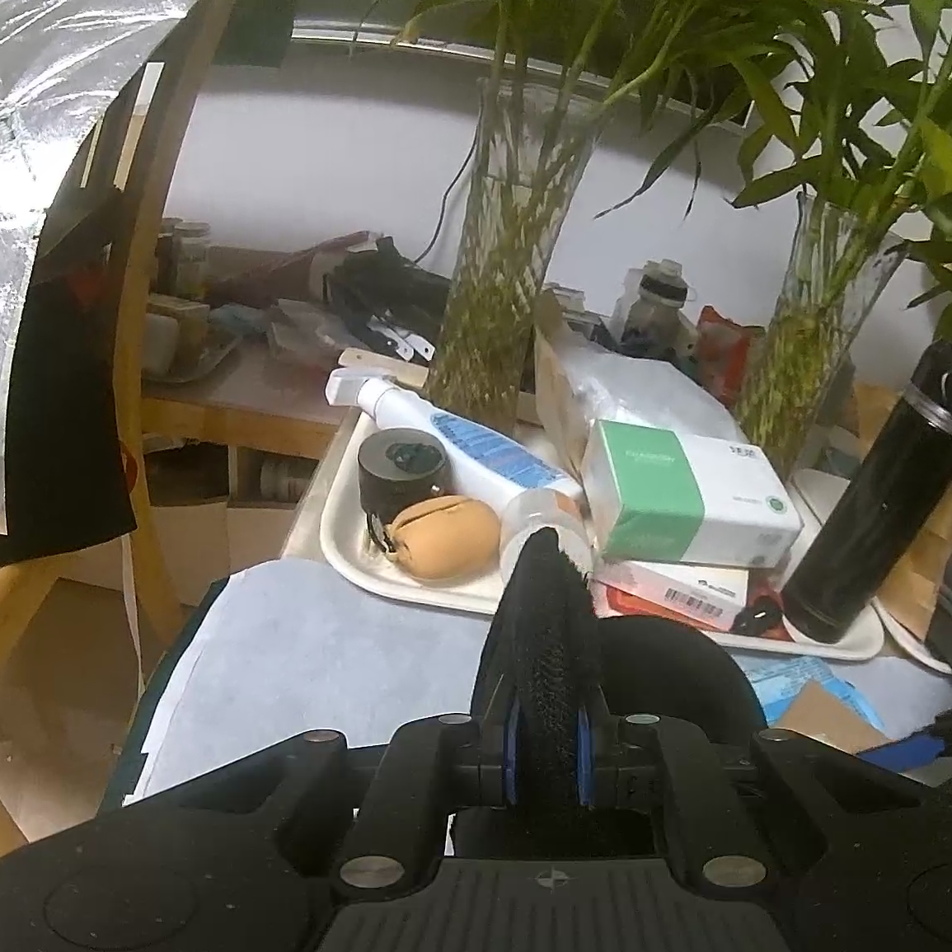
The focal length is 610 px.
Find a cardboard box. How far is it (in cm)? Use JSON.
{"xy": [668, 496], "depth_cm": 36.2}
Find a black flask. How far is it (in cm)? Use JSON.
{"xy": [938, 418], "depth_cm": 32.6}
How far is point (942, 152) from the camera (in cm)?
25.8
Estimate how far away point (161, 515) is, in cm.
66.3
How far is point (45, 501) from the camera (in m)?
0.317
